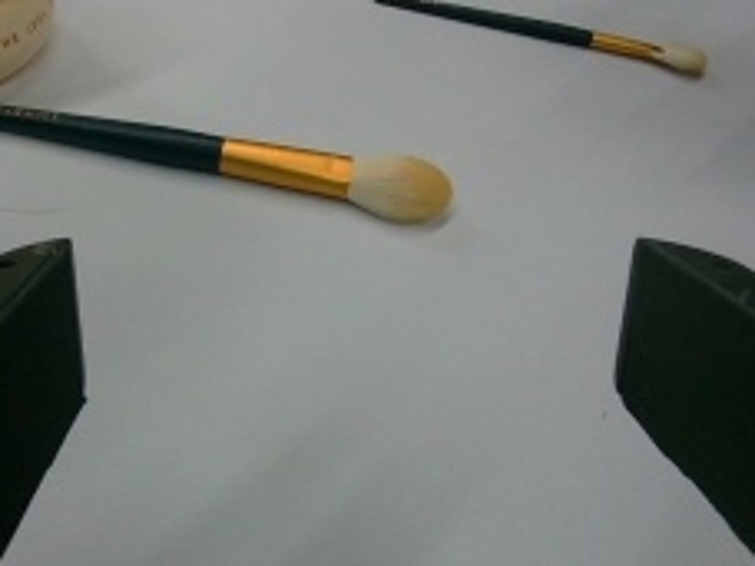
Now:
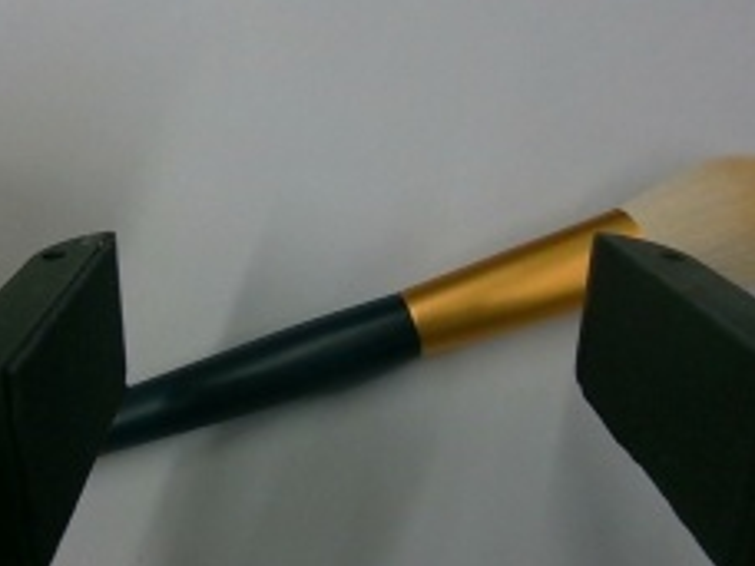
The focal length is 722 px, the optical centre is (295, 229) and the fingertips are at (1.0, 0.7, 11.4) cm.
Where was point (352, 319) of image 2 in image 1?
[177, 132]
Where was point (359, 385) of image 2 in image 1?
[166, 172]
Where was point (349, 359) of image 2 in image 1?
[168, 144]
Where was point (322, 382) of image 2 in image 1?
[138, 153]
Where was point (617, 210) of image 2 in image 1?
[350, 155]
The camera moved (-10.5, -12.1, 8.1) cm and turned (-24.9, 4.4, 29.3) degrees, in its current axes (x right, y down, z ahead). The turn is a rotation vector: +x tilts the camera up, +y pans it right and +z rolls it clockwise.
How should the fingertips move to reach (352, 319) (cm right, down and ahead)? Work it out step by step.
Same point in image 1: (177, 132)
Lens distortion: small
Corrected for the turn = (177, 132) rotated by (24.9, -4.4, -29.3) degrees = (-27, -116)
Parallax in y = -116 - 319 = -435 px
Pixels from centre = -116 - 229 = -345 px
Depth = (focal length * move down - pixels from centre * move ahead) / parallax = (722 * (-12.1) - (-345) * 8.1) / (-435) = (-8736.2 - (-2794.5)) / (-435) = -5941.7 / (-435) = 13.7 cm
Right of the camera = (x - centre x) * depth / focal length = (352 - 295) * 13.7 / 722 = 1.1 cm
Down from the camera = (y - centre y) * depth / focal length = (319 - 229) * 13.7 / 722 = 1.7 cm
Offset = (right, down, depth) - fingertips = (1.1, 1.7, 13.7) - (1.0, 0.7, 11.4) = (0.1, 1.0, 2.3) cm
Would the fingertips close on that exact spot? no
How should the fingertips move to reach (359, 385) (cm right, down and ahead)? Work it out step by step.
Same point in image 1: (166, 172)
Lens distortion: small
Corrected for the turn = (166, 172) rotated by (24.9, -4.4, -29.3) degrees = (-9, -65)
Parallax in y = -65 - 385 = -450 px
Pixels from centre = -65 - 229 = -294 px
Depth = (focal length * move down - pixels from centre * move ahead) / parallax = (722 * (-12.1) - (-294) * 8.1) / (-450) = (-8736.2 - (-2381.4)) / (-450) = -6354.8 / (-450) = 14.1 cm
Right of the camera = (x - centre x) * depth / focal length = (359 - 295) * 14.1 / 722 = 1.2 cm
Down from the camera = (y - centre y) * depth / focal length = (385 - 229) * 14.1 / 722 = 3.0 cm
Offset = (right, down, depth) - fingertips = (1.2, 3.0, 14.1) - (1.0, 0.7, 11.4) = (0.2, 2.3, 2.7) cm
Would the fingertips close on that exact spot? no
